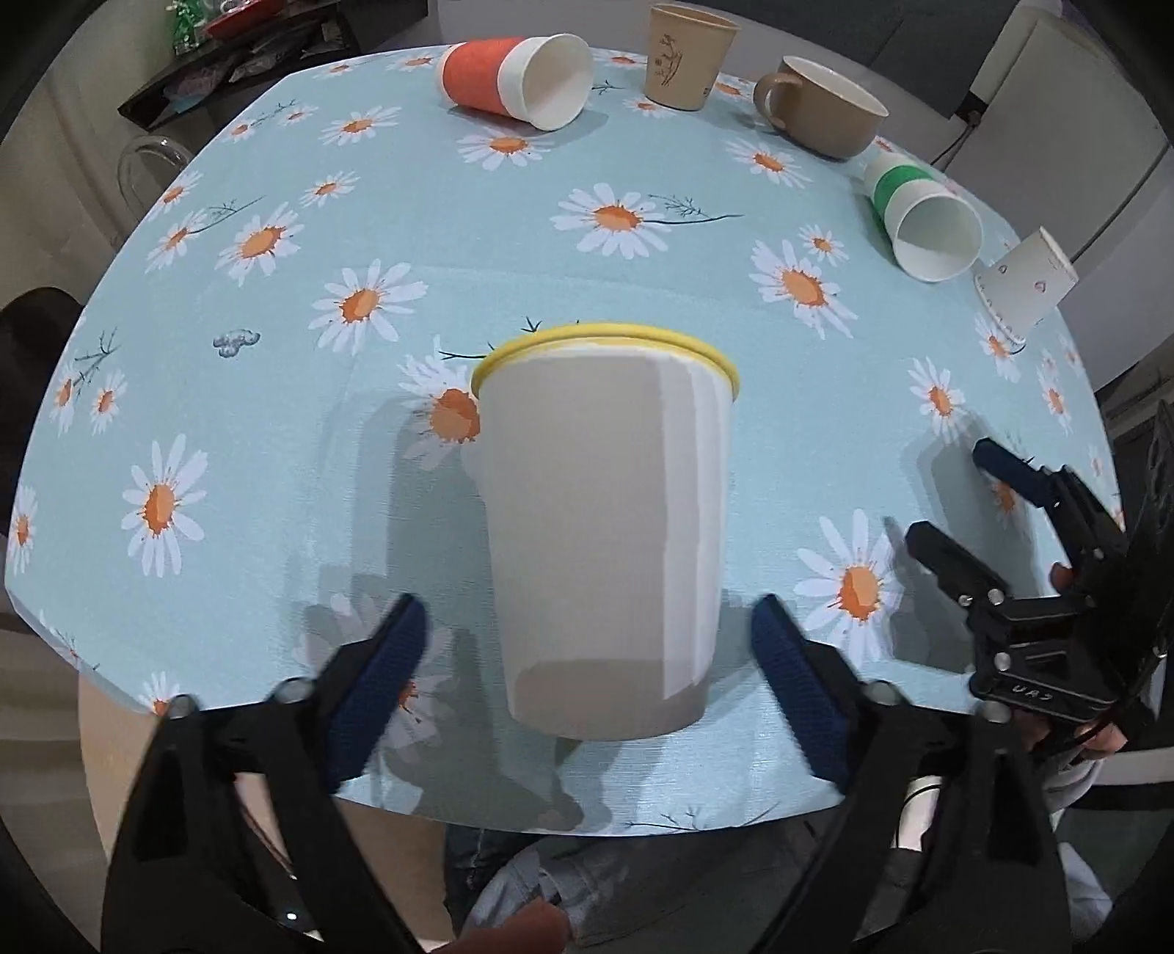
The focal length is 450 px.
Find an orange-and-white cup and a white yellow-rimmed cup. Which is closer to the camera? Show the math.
Orange-and-white cup: pixel (544, 100), depth ~ 21.7 cm
White yellow-rimmed cup: pixel (605, 425), depth ~ 9.0 cm
Compare the depths: 9.0 < 21.7
Closer to the camera: white yellow-rimmed cup
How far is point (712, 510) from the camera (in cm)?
9.9
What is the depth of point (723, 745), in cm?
13.2
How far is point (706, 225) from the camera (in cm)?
20.9
